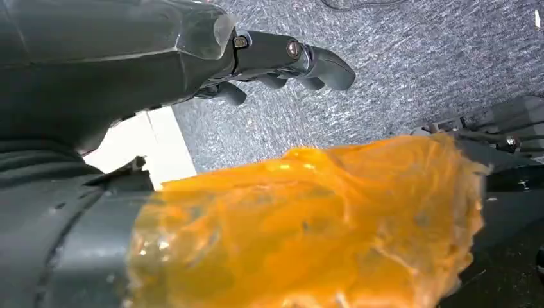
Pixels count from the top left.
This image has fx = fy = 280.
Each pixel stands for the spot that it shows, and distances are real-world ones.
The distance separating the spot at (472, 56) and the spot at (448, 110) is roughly 109 mm.
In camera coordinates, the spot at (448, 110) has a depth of 565 mm.
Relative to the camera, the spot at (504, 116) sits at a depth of 488 mm.
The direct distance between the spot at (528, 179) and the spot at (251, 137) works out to 924 mm.
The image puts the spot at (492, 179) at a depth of 214 mm.
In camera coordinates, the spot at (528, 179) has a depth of 199 mm.
